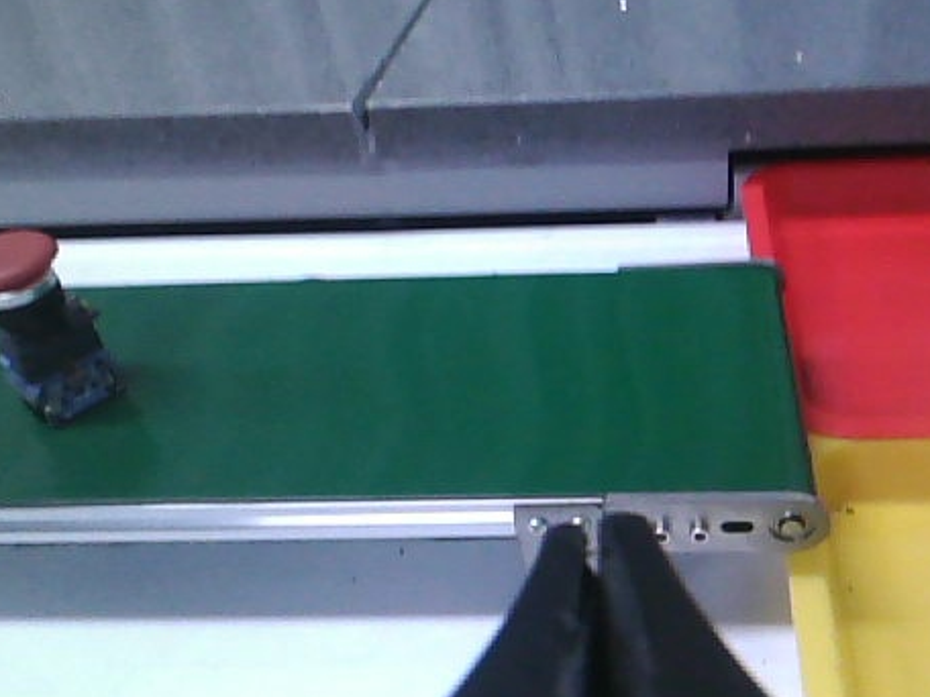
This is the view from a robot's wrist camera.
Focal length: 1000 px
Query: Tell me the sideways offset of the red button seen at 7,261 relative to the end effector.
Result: 23.3 centimeters to the left
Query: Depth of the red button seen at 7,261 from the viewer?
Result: ~39.5 centimeters
